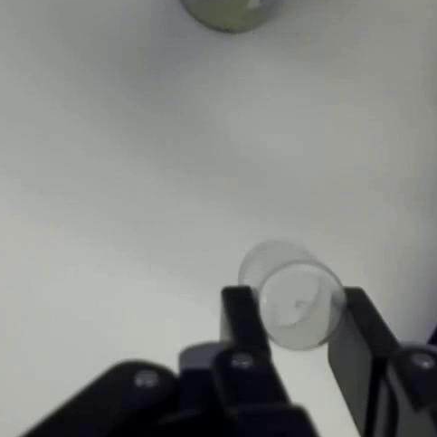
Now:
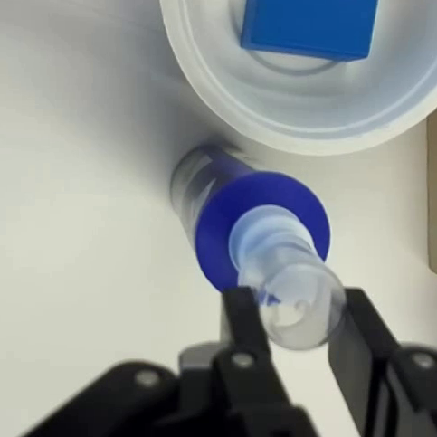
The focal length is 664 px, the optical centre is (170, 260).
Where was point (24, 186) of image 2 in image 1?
out of view
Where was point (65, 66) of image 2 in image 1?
out of view
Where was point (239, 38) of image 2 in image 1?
out of view
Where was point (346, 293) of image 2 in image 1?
on the gripper
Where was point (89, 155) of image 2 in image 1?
out of view
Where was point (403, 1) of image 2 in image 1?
out of view
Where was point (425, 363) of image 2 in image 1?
on the gripper
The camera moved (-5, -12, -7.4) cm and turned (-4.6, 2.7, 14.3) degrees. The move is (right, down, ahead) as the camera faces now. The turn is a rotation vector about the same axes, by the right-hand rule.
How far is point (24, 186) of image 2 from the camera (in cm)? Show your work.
Match in image 1: out of view, so can't triangulate
Estimated depth ~ 37.2 cm
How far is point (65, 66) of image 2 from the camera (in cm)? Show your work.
Match in image 1: out of view, so can't triangulate
Estimated depth ~ 35.8 cm
